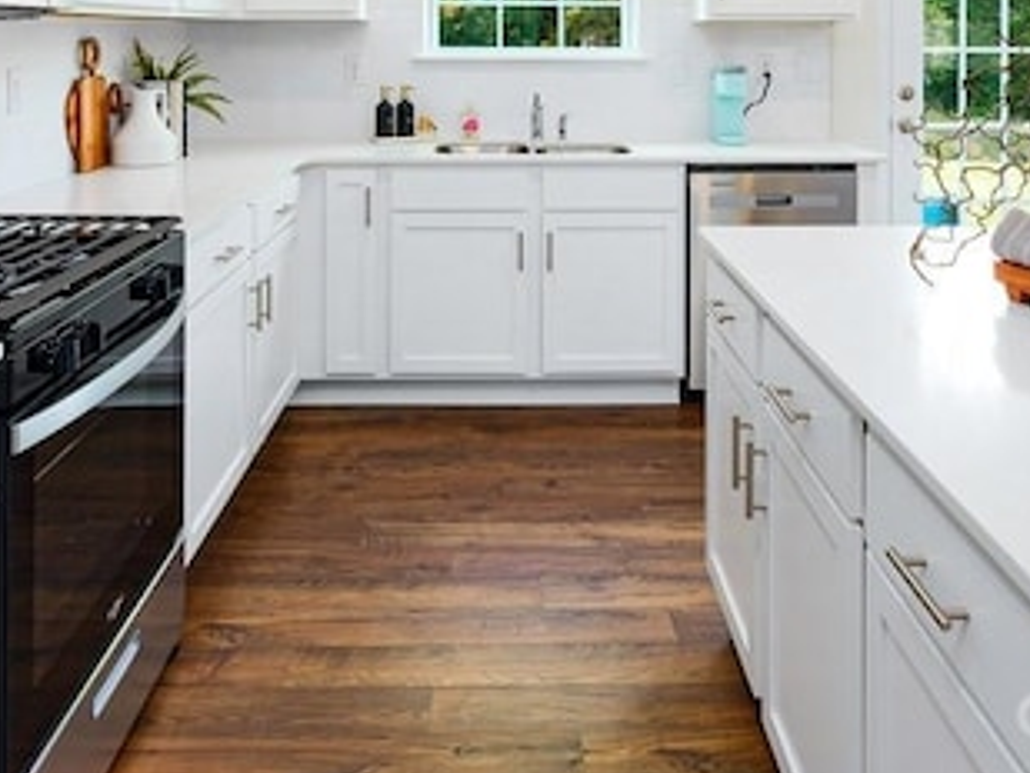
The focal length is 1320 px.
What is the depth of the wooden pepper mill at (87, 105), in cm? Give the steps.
Edges: (90, 36), (90, 172)
Physical size ≈ 38.3 cm
Size in the image = 172 - 36 = 136 px
Depth = focal length · physical size / size in the image = 1320 · 38.3 / 136 = 371.7 cm
